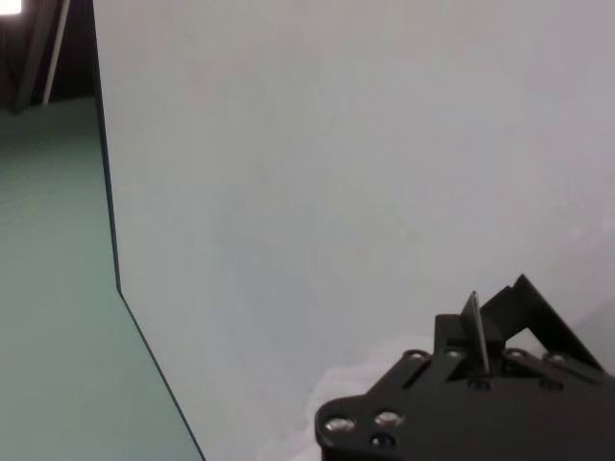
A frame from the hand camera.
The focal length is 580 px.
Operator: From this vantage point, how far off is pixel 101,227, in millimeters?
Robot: That's 1829 mm.
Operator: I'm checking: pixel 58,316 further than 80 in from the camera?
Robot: No.
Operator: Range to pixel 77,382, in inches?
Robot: Somewhere near 60.0 in.
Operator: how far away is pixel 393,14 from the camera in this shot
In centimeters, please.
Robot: It's about 23.6 cm away.
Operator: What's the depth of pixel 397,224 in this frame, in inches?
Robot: Looks like 10.9 in.
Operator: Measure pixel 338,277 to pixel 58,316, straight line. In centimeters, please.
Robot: Around 146.8 cm, point to point.
